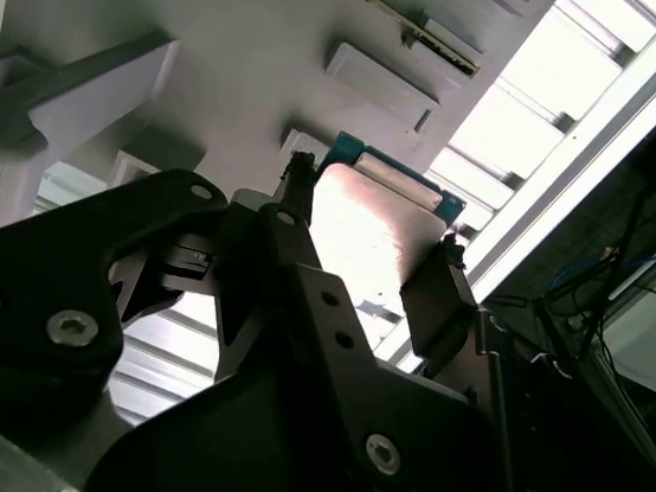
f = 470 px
Estimate how far from the lens the surface at <8, 256> is. Measure in mm. No need to be exact.
=> The depth of the surface at <8, 256> is 70 millimetres.
How far off is the surface at <404, 180> from whoever took this picture? Measure in mm. No need to be exact.
=> The depth of the surface at <404, 180> is 136 millimetres.
How far does the camera sit from the surface at <576, 58>? Measure in mm. No need to be exact.
=> From the lens, the surface at <576, 58> is about 232 millimetres away.
Distance of the surface at <239, 411> from the lens? Measure in mm. No need to be exact.
=> The surface at <239, 411> is at a depth of 68 millimetres.
